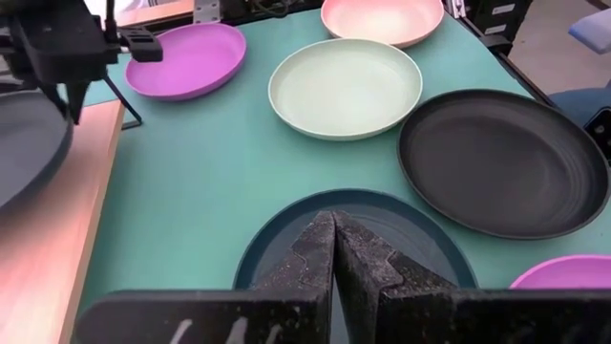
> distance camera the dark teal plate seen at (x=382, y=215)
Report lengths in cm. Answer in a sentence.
The estimated depth of the dark teal plate seen at (x=382, y=215) from the camera is 29.7 cm.
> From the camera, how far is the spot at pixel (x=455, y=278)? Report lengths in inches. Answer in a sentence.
Along the camera's viewing axis, the spot at pixel (x=455, y=278) is 10.0 in out.
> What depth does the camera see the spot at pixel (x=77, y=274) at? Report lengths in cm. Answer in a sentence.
The spot at pixel (x=77, y=274) lies at roughly 26.5 cm from the camera.
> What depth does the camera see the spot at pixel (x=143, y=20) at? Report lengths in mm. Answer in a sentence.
The spot at pixel (x=143, y=20) appears at a camera distance of 586 mm.
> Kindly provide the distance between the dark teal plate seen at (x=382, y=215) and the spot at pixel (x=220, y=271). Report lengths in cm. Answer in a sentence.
distance from the dark teal plate seen at (x=382, y=215) to the spot at pixel (x=220, y=271) is roughly 16.5 cm
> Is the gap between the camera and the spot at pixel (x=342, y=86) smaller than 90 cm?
yes
